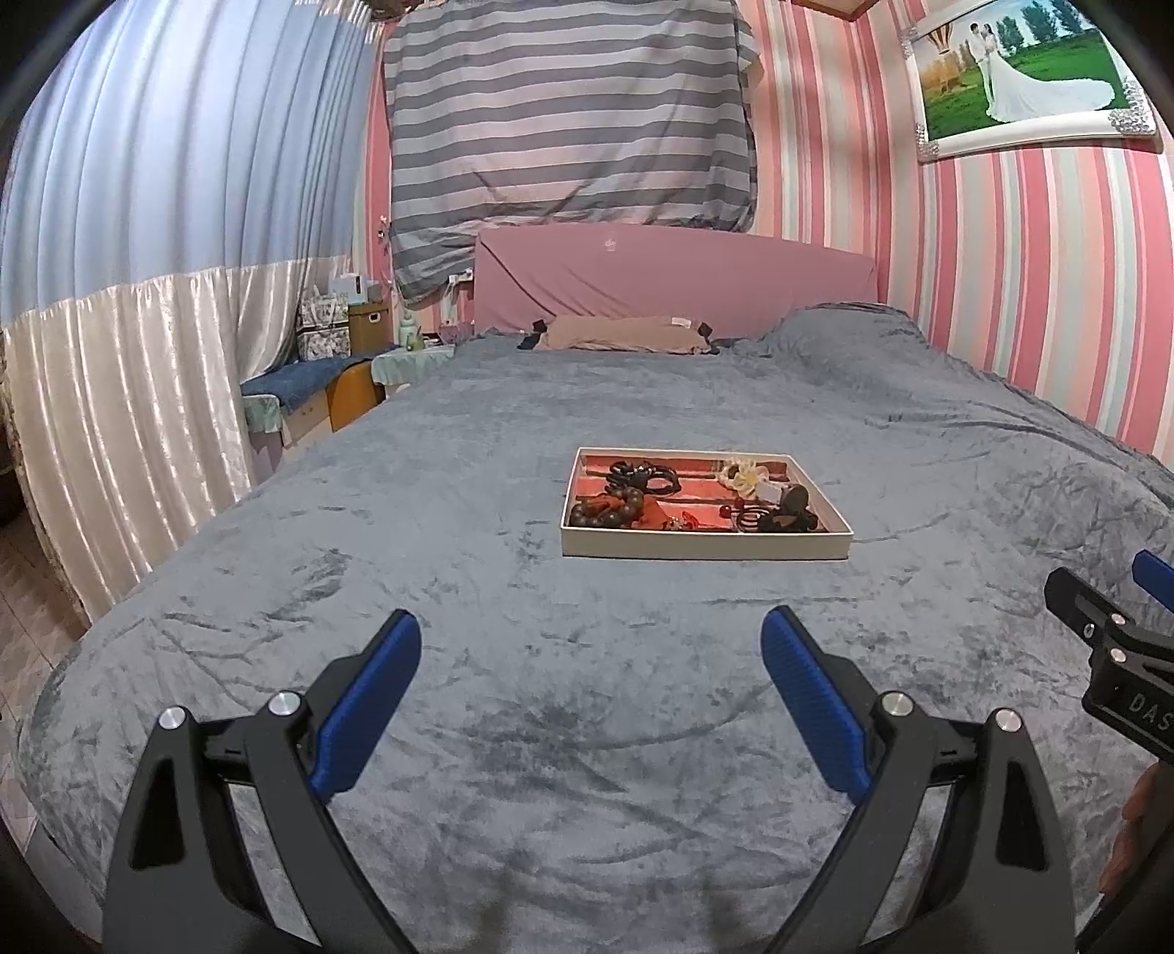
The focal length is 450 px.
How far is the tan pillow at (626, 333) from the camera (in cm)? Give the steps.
Physical size ≈ 66.5 cm
Edges: (546, 331), (702, 336)
Apparent size = √((702 - 546)² + (336 - 331)²) = 156 px
Depth = focal length × physical size / apparent size = 450 × 66.5 / 156 = 191.8 cm
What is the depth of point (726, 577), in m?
0.44
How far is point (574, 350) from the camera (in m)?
1.64
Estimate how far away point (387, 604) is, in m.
0.39
